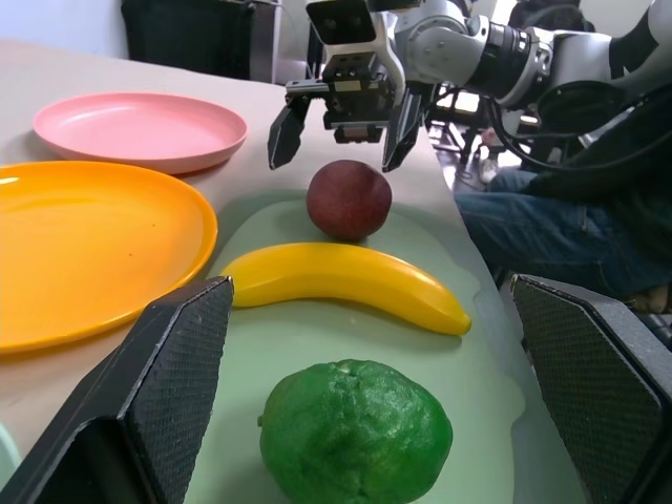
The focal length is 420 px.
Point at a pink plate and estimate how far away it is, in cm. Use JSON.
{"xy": [169, 133], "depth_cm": 45.7}
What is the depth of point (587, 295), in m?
0.08
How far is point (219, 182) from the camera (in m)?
0.37
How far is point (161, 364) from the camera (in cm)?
6.4
